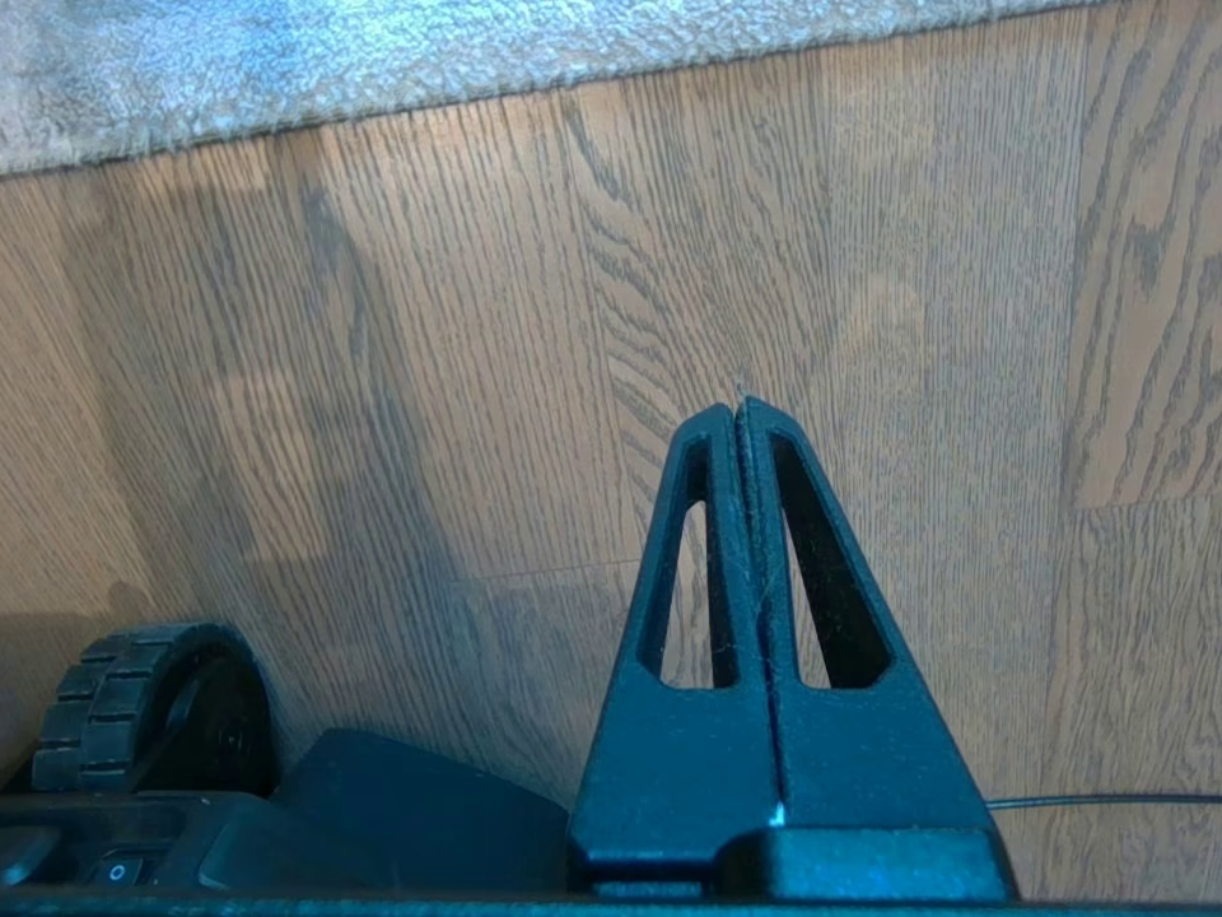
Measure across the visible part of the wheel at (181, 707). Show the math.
True size ≈ 12.9 cm
Endpoints: (49, 706), (267, 709)
Size in pixels = √((267 - 49)² + (709 - 706)²) = 218 px
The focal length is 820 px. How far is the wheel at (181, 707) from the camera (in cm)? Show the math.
Distance = focal length · true size / size in pixels = 820 · 12.9 / 218 = 48.5 cm
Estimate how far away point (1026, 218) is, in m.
0.414
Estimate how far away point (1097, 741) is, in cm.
55.0
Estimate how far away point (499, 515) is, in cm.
49.5
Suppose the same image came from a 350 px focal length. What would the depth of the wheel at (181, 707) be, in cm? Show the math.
Distance = focal length · true size / size in pixels = 350 · 12.9 / 218 = 20.7 cm
